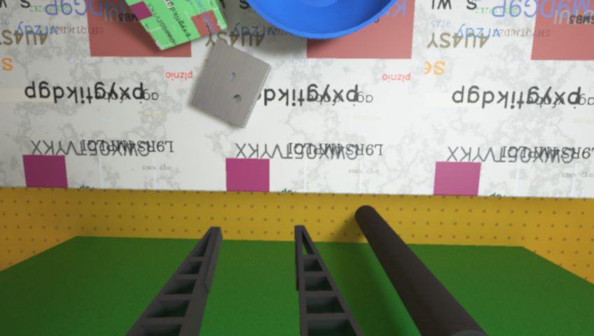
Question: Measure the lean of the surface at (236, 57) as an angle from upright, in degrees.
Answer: 90 deg

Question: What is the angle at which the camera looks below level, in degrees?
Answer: 82 deg

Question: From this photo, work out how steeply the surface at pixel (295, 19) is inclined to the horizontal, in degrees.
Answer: 47 deg

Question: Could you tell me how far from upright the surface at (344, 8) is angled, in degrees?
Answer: 49 deg

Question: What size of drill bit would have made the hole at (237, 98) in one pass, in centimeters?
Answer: 1.1 cm

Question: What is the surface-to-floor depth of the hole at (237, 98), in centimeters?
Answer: 1.3 cm

